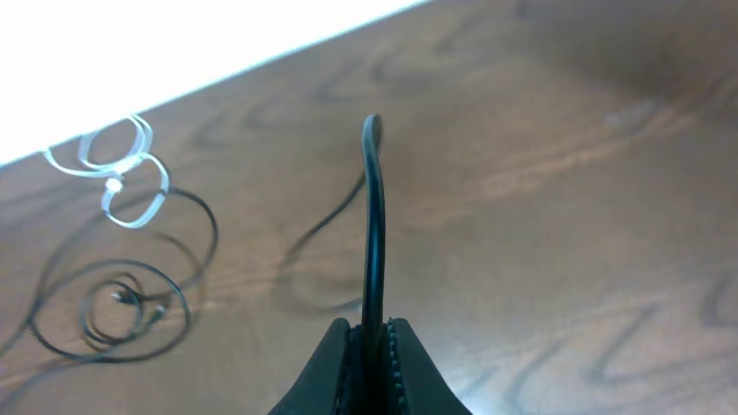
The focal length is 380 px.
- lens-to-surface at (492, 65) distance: 54 cm.
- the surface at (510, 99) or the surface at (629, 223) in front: The surface at (629, 223).
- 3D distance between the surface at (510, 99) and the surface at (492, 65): 6 cm.
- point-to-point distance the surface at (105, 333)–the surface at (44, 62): 36 cm.
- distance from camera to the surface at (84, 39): 47 cm.
